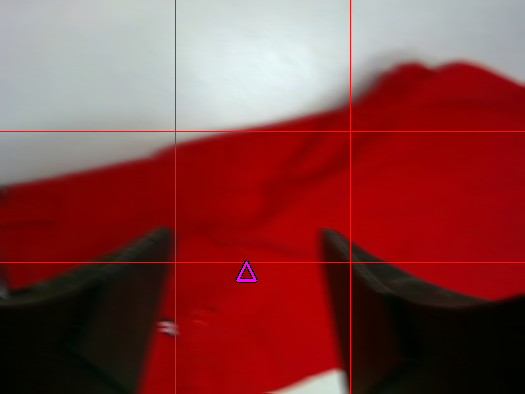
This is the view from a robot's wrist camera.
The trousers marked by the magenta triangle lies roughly 4 in from the fingertips.
